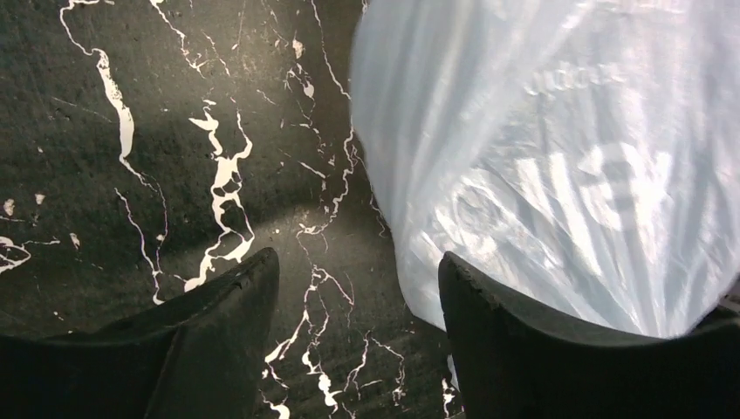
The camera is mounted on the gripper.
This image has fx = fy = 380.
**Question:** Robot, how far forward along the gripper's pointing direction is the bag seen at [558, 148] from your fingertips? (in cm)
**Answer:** ~7.1 cm

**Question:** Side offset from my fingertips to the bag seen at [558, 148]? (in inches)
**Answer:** Right by 4.1 in

